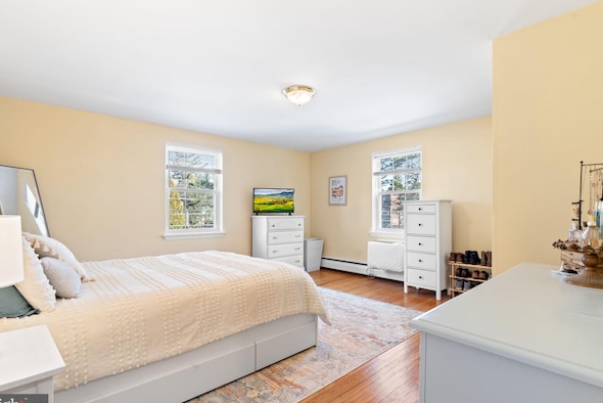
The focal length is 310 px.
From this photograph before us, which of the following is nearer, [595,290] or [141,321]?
[595,290]

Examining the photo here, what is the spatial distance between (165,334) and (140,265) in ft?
3.96

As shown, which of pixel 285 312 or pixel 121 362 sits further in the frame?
pixel 285 312

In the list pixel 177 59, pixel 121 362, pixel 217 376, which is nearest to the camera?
pixel 121 362

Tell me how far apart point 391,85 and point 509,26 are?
1090mm

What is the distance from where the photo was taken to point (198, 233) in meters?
4.71

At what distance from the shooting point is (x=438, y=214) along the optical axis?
400 cm

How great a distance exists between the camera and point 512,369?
72 centimetres

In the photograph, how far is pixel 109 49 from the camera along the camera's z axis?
2320 mm

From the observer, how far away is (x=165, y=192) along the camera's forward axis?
14.4 ft

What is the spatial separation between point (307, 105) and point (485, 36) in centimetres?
190

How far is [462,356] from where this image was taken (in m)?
0.80

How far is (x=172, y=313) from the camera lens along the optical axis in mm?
1841

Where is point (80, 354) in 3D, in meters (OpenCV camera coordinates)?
(-1.06, 0.73, 1.49)

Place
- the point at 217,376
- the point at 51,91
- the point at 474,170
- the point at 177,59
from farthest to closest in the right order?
the point at 474,170, the point at 51,91, the point at 177,59, the point at 217,376

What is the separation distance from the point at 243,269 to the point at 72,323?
45.9 inches

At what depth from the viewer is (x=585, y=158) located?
1.80m

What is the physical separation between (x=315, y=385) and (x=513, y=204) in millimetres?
1813

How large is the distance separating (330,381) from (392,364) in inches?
21.5

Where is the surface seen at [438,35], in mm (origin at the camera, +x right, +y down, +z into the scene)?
(959, -1159, 2121)

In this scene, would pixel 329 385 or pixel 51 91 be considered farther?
pixel 51 91

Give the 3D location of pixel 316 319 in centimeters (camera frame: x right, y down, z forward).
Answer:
(13, 102, 266)

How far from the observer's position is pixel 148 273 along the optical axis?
240 cm
